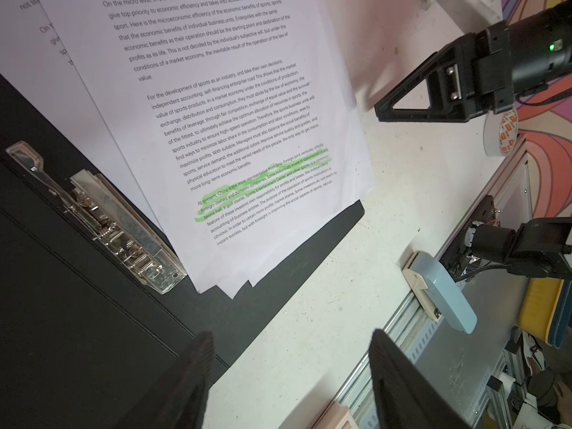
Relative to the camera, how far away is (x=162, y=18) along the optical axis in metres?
0.18

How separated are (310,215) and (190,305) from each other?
0.15m

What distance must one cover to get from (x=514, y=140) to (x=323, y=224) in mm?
491

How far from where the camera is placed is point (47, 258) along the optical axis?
0.17 meters

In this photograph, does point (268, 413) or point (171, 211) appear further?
point (268, 413)

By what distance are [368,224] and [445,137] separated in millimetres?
214

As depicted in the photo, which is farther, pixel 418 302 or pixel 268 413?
pixel 418 302

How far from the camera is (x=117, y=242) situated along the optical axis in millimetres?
186

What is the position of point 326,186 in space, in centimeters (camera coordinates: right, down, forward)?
(4.9, -3.1, 28.3)

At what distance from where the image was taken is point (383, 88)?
30.8cm

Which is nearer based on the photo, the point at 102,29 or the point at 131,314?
the point at 102,29

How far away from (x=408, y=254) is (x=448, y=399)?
0.39m

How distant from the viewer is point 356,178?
12.03 inches

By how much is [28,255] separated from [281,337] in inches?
9.21

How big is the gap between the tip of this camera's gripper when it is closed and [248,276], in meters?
0.16

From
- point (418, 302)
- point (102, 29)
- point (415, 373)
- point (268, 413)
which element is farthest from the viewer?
point (418, 302)

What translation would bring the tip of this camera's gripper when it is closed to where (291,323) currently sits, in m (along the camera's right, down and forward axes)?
(0.007, 0.071, 0.193)

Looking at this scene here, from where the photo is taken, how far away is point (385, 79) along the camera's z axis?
1.010 ft

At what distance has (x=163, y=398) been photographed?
63mm

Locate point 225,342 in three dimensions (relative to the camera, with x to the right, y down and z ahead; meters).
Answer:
(-0.061, 0.121, 0.245)

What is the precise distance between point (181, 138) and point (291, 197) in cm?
11.8

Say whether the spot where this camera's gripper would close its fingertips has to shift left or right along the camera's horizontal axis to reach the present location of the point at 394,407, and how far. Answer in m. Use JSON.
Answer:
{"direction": "right", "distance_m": 0.035}

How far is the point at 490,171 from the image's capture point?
19.74 inches

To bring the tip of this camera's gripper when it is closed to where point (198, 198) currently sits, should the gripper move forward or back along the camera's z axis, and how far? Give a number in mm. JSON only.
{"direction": "forward", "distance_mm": 116}

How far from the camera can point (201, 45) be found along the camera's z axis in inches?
7.70

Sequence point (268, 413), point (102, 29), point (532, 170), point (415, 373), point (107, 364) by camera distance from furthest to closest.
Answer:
point (532, 170)
point (268, 413)
point (107, 364)
point (102, 29)
point (415, 373)

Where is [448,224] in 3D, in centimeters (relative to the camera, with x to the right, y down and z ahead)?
(30.1, 1.7, 44.1)
